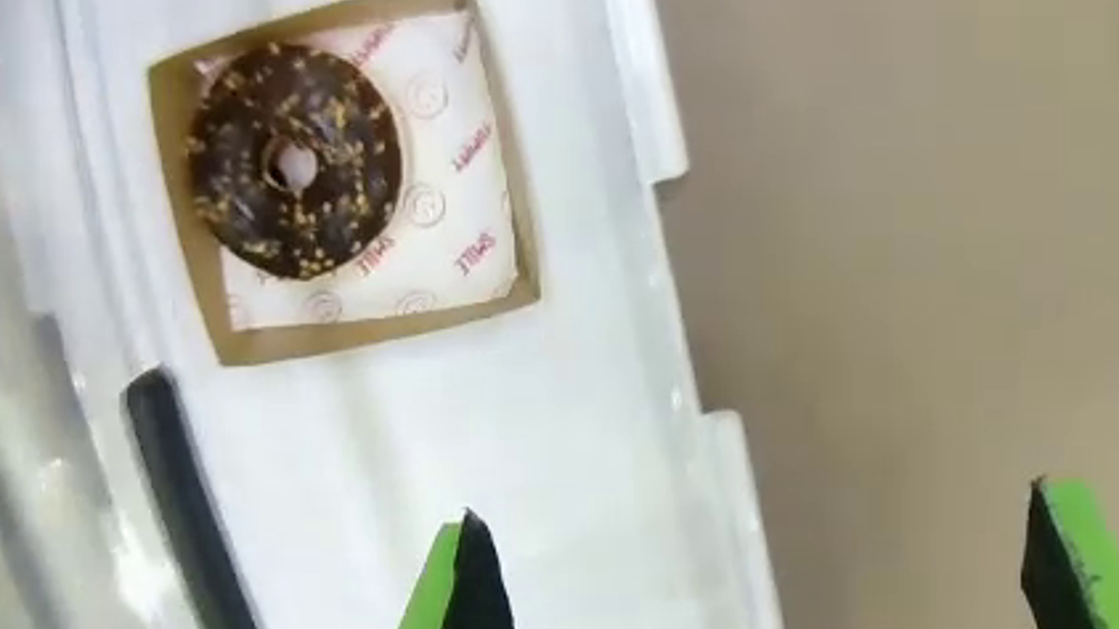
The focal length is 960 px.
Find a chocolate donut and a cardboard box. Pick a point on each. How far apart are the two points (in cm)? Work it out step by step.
Chocolate donut: at (295, 165), depth ≈ 36.0 cm
Cardboard box: at (178, 80), depth ≈ 35.4 cm
Offset across the image ≈ 6.4 cm
Depth offset = 36.0 - 35.4 = 0.6 cm
Straight-line distance = √(offset across the image² + depth offset²) = √(6.4² + 0.6²) = 6.4 cm
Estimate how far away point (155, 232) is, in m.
0.39
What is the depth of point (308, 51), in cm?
35.5
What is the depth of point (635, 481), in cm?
40.8
